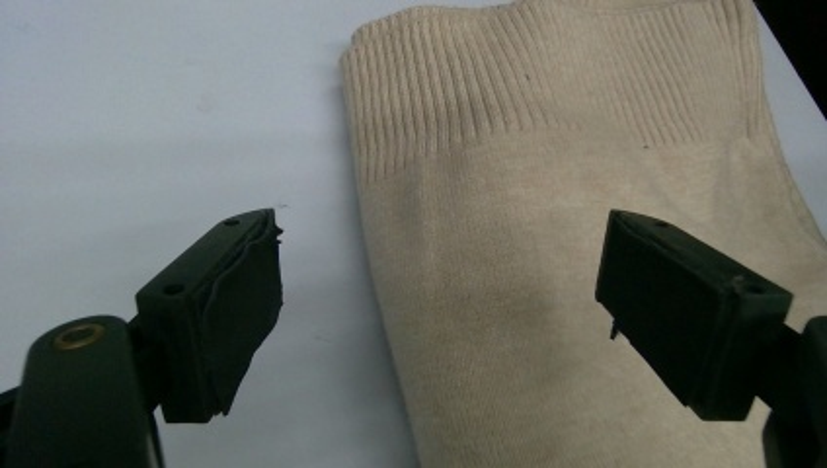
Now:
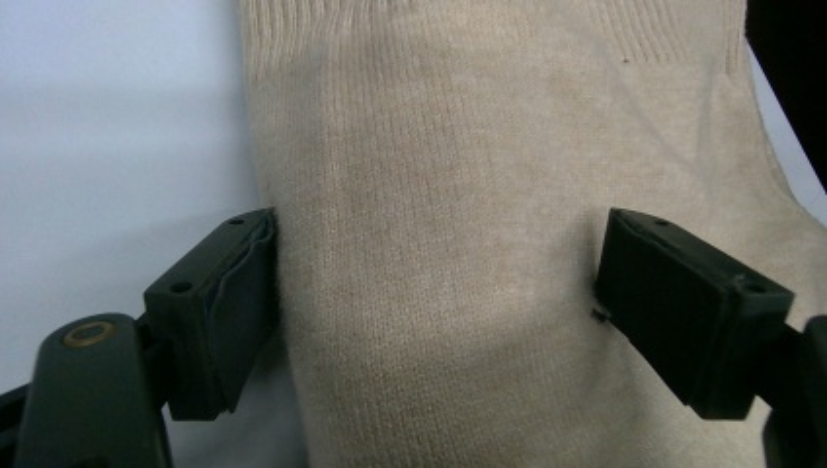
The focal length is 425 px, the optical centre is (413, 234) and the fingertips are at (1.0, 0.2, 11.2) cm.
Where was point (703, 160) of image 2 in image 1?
[722, 217]
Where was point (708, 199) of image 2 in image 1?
[731, 248]
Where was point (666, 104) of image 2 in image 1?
[682, 178]
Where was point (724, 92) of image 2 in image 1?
[745, 154]
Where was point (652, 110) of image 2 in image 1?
[670, 184]
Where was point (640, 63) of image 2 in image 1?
[659, 146]
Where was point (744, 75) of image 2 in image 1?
[765, 136]
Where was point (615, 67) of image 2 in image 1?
[635, 156]
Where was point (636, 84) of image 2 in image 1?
[656, 165]
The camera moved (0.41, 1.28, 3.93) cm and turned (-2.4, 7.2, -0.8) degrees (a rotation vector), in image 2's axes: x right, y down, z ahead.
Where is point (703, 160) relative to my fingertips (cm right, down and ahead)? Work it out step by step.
Match in image 1: (722, 217)
Lens distortion: small
With the camera's turn undone = (722, 217) rotated by (2.4, -7.2, 0.8) degrees = (648, 205)
Parallax in x = 648 − 703 = -55 px
Pixels from centre = 648 − 413 = 235 px
Depth = (focal length × move right − pixels from centre × move ahead) ÷ parallax = (425 × 0.41 − 235 × 3.93) ÷ (-55) = (174.25 − 923.55) ÷ (-55) = -749.3 ÷ (-55) = 13.6 cm
Right of the camera = (x − centre x) × depth ÷ focal length = (703 − 413) × 13.6 ÷ 425 = 9.3 cm
Down from the camera = (y − centre y) × depth ÷ focal length = (160 − 234) × 13.6 ÷ 425 = -2.4 cm
Offset = (right, down, depth) − fingertips = (9.3, -2.4, 13.6) − (1.0, 0.2, 11.2) = (8.3, -2.6, 2.4) cm
Would closing now pinch that exact spot? no
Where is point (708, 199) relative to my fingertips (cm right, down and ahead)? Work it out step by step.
Match in image 1: (731, 248)
Lens distortion: small
With the camera's turn undone = (731, 248) rotated by (2.4, -7.2, 0.8) degrees = (654, 233)
Parallax in x = 654 − 708 = -54 px
Pixels from centre = 654 − 413 = 241 px
Depth = (focal length × move right − pixels from centre × move ahead) ÷ parallax = (425 × 0.41 − 241 × 3.93) ÷ (-54) = (174.25 − 947.13) ÷ (-54) = -772.88 ÷ (-54) = 14.3 cm
Right of the camera = (x − centre x) × depth ÷ focal length = (708 − 413) × 14.3 ÷ 425 = 9.9 cm
Down from the camera = (y − centre y) × depth ÷ focal length = (199 − 234) × 14.3 ÷ 425 = -1.2 cm
Offset = (right, down, depth) − fingertips = (9.9, -1.2, 14.3) − (1.0, 0.2, 11.2) = (8.9, -1.4, 3.1) cm
Would closing now pinch that exact spot? no
